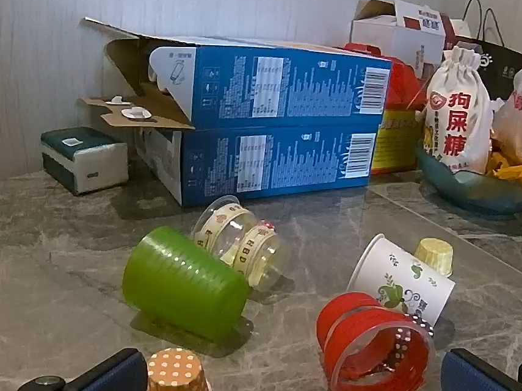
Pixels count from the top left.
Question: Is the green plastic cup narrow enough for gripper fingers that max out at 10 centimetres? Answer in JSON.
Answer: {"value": true}

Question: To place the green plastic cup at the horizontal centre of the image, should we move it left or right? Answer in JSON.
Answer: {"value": "right"}

